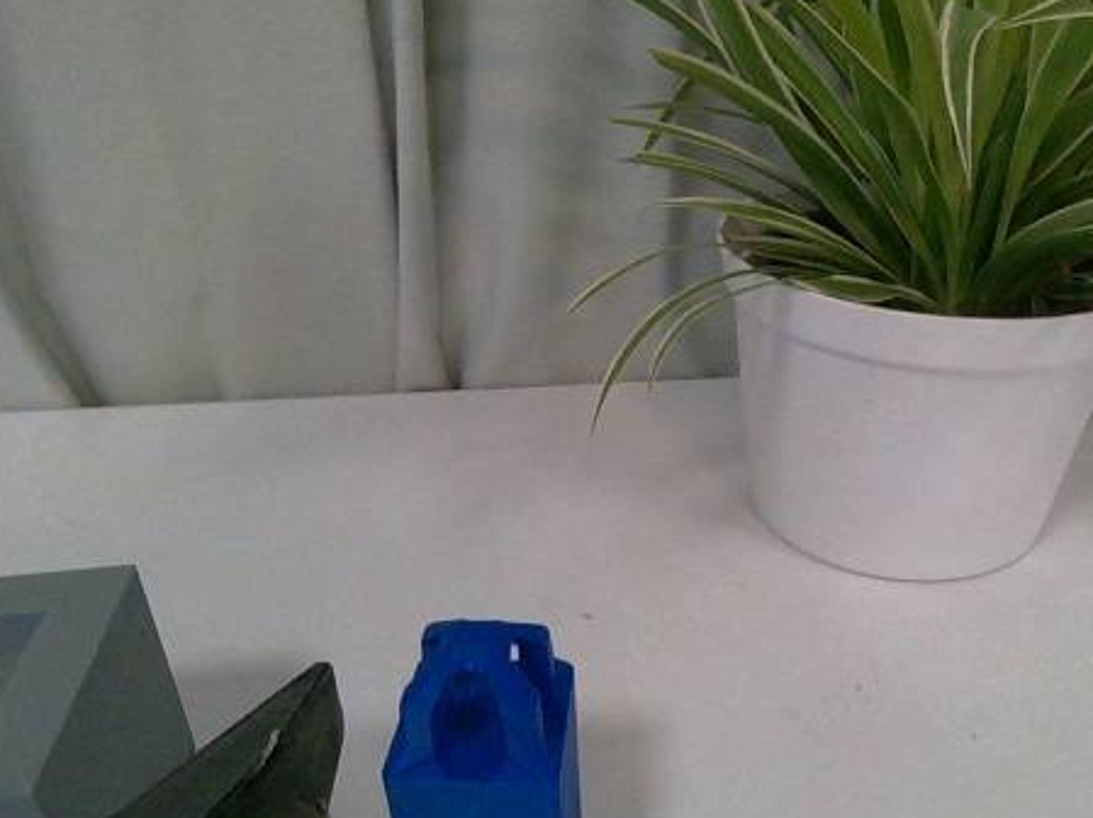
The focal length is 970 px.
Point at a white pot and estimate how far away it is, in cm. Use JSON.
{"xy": [926, 434], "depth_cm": 37.6}
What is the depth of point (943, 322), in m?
0.340
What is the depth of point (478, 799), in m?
0.251
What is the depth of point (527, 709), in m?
0.247
